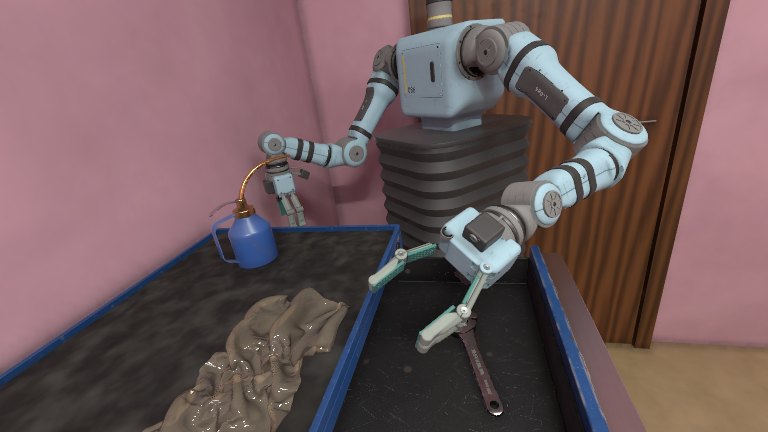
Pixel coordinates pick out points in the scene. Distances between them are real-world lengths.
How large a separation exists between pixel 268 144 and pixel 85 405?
0.64m

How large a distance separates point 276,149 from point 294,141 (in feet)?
0.19

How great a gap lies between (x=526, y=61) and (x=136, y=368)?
0.79 metres

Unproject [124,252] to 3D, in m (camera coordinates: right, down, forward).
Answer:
(-0.477, 0.067, 0.628)

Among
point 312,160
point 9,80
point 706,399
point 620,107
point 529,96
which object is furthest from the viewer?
point 706,399

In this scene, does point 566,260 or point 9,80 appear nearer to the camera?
point 9,80

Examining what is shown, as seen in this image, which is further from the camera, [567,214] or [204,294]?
[567,214]

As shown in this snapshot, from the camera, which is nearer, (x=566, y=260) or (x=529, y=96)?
(x=529, y=96)

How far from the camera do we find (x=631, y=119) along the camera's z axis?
0.55 m

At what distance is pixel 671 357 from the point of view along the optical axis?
1.46 m

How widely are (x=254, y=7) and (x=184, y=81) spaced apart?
1.394 feet

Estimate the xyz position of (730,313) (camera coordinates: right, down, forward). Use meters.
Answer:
(1.442, 0.406, 1.422)

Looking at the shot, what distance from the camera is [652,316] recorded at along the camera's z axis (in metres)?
1.45

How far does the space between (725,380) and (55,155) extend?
2145mm

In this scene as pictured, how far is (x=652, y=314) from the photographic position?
1.45 m

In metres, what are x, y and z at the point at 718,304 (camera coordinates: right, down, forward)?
(1.388, 0.367, 1.418)

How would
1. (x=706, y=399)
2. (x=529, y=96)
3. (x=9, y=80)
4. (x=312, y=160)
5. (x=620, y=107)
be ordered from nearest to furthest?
(x=9, y=80)
(x=529, y=96)
(x=312, y=160)
(x=620, y=107)
(x=706, y=399)

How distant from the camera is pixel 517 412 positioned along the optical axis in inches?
17.23

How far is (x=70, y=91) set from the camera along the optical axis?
1.804 feet

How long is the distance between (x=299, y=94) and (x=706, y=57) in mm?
1344

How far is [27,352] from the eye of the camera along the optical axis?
1.601 feet

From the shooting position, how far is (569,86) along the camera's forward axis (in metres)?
0.60

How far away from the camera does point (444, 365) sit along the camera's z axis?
0.52 metres
